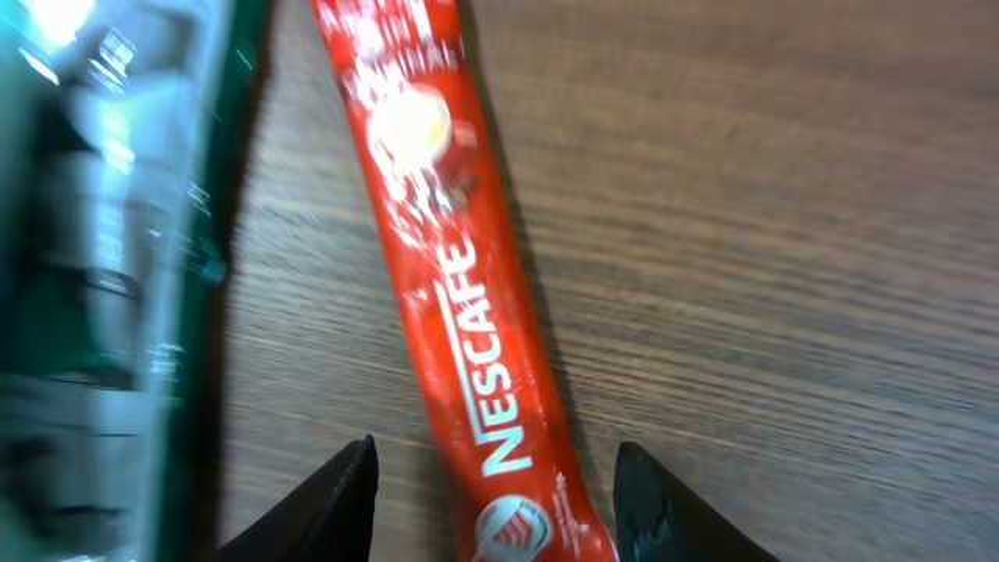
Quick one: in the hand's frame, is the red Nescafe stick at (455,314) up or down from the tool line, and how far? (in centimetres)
up: 2.2
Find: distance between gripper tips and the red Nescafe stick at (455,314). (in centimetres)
3.0
